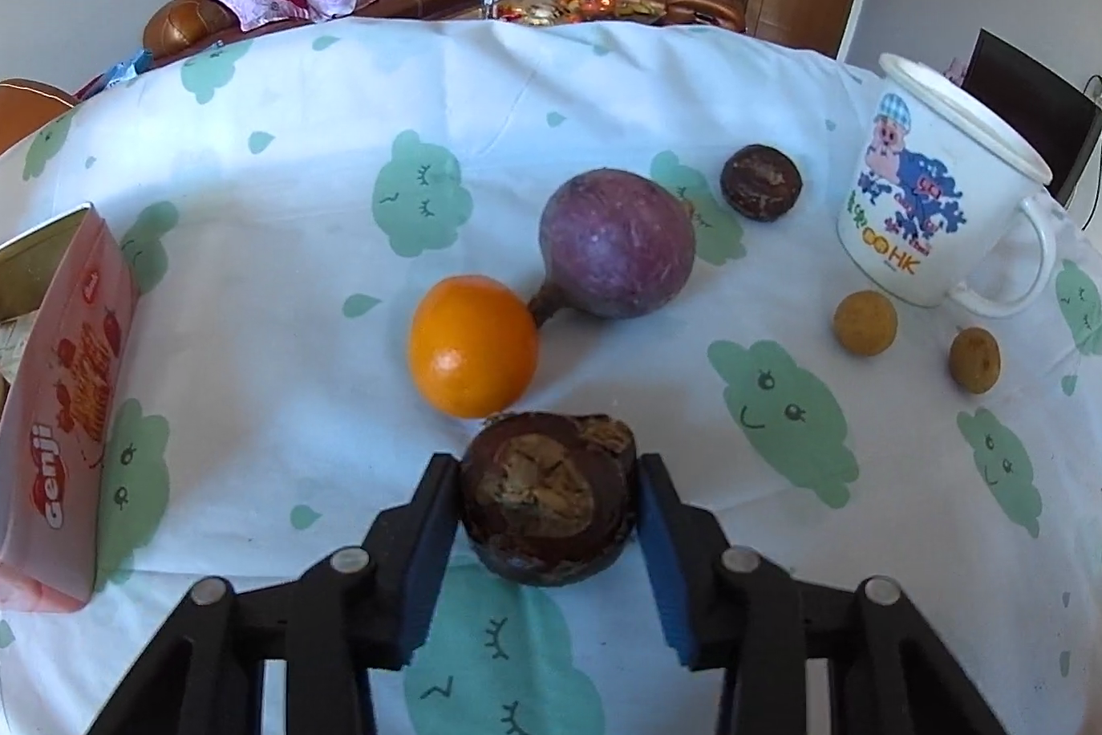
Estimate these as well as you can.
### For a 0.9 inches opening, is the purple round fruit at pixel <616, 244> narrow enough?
no

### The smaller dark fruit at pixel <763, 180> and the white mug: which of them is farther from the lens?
the smaller dark fruit

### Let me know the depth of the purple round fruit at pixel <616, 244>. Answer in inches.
5 inches

